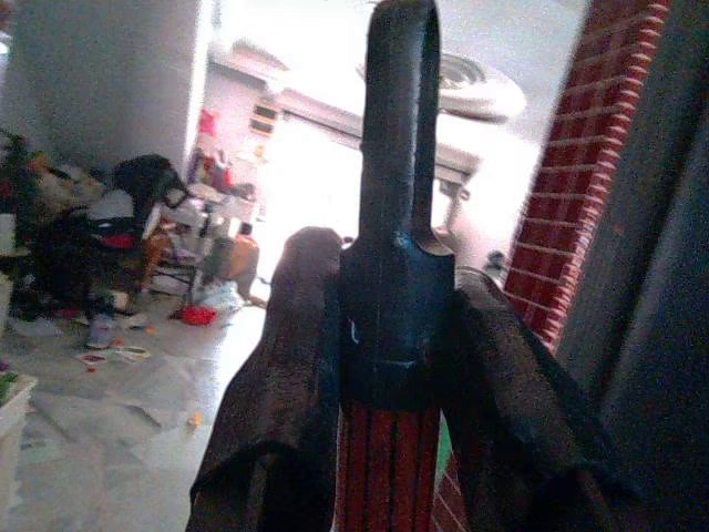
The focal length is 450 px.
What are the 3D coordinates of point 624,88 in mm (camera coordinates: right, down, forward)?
(417, -277, 707)

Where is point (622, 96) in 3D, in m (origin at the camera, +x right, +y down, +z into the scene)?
(0.414, -0.263, 0.706)

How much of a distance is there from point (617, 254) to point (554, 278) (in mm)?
103

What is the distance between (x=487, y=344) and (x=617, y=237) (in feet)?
2.531

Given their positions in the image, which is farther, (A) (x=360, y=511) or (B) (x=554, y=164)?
(B) (x=554, y=164)

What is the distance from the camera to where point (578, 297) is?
741 mm

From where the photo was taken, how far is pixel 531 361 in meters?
0.067

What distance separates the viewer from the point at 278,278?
0.086m

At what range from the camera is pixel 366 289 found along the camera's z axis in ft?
0.264

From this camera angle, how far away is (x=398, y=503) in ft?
0.300

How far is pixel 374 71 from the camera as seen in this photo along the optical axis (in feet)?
0.247

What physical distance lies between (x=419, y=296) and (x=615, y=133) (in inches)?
30.55

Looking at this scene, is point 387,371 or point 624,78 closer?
point 387,371

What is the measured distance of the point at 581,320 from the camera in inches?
28.91

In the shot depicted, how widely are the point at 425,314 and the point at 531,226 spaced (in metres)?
0.807

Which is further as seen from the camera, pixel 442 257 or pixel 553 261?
pixel 553 261

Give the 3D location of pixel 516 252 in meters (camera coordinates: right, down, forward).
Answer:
(0.296, -0.024, 0.843)

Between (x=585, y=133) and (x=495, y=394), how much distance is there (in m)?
0.810

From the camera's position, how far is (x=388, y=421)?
85mm

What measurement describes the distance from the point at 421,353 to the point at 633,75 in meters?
0.815

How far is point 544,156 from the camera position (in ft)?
2.702
